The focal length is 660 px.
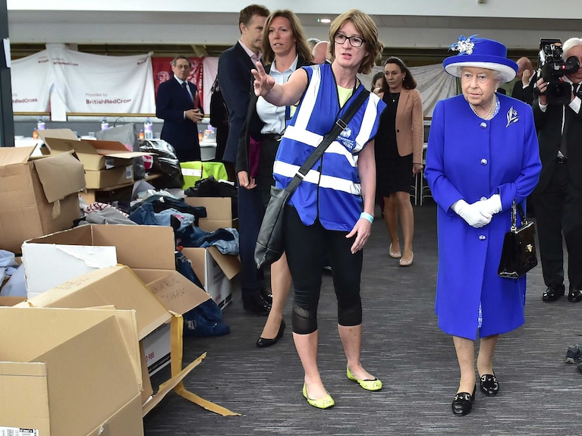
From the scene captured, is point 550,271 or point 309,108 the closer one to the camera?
point 309,108

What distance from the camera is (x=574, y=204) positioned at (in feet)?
11.8

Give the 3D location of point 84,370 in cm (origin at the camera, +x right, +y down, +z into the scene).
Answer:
(-47, 35, 151)

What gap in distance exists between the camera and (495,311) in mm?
2248

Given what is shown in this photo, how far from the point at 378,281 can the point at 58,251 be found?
2.36 meters

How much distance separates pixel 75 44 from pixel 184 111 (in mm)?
4957

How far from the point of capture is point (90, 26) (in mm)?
8778

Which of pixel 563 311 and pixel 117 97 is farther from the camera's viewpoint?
pixel 117 97

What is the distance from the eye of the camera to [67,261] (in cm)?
247

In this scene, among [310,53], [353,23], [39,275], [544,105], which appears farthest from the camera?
[544,105]

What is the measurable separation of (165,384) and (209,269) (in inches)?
46.4

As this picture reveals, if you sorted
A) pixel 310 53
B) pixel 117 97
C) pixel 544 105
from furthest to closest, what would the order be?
pixel 117 97
pixel 544 105
pixel 310 53

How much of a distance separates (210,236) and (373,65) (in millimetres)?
1537

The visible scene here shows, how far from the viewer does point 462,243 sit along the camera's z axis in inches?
87.7

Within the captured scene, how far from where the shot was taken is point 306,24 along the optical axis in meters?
8.69

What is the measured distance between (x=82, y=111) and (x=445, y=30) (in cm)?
513

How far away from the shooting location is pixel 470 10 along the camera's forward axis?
7.61m

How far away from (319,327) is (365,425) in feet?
3.65

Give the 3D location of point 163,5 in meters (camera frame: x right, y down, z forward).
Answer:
(-1.46, -2.44, 7.54)

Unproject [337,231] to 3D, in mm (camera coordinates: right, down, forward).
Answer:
(154, 45, 2190)

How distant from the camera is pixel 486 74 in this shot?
2149 mm

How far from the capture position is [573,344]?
2.99m

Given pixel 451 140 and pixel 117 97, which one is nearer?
pixel 451 140
